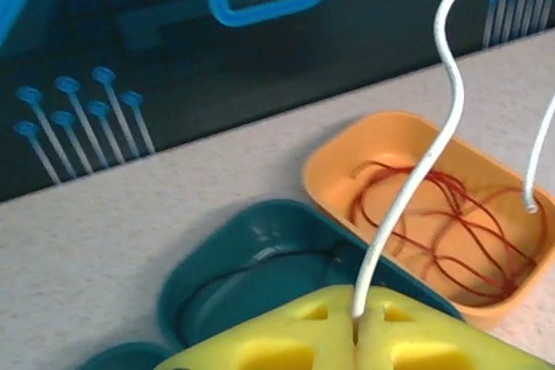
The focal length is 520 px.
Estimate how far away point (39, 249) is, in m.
0.540
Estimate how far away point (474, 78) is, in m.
0.740
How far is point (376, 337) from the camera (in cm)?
7.1
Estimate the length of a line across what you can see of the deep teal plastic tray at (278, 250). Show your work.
Real size: about 16.4 cm
Opposite edges: (161, 298), (343, 227)
Apparent size = sqrt((343 - 161)^2 + (298 - 227)^2) = 195 px
